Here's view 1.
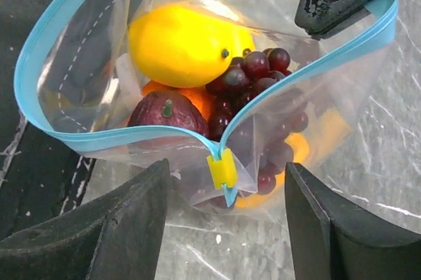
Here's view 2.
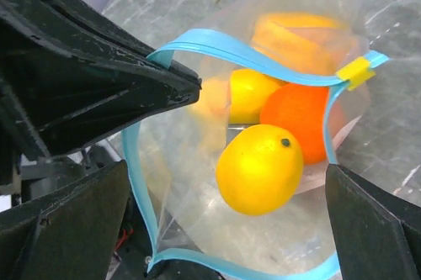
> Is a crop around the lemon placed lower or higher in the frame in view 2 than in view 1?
lower
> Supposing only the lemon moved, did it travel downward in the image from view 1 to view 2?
yes
